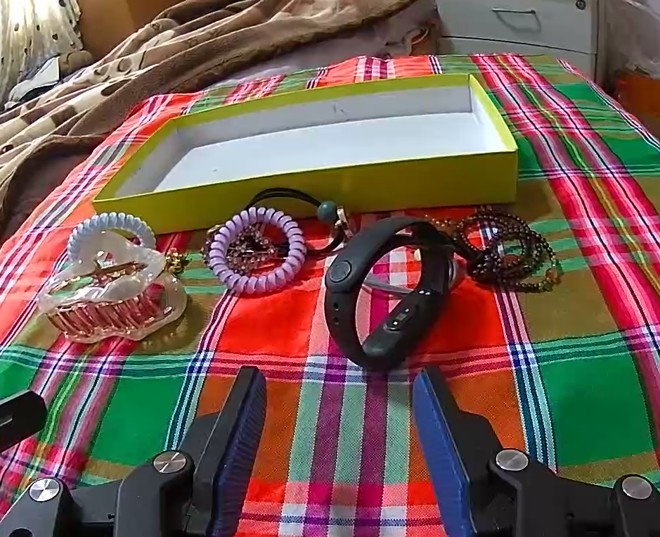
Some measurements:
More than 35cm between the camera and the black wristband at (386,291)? no
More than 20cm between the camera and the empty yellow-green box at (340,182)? yes
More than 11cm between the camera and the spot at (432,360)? yes
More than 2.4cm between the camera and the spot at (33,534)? yes
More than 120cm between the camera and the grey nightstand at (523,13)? no
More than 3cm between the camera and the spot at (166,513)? yes
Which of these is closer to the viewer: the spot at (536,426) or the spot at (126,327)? spot at (536,426)
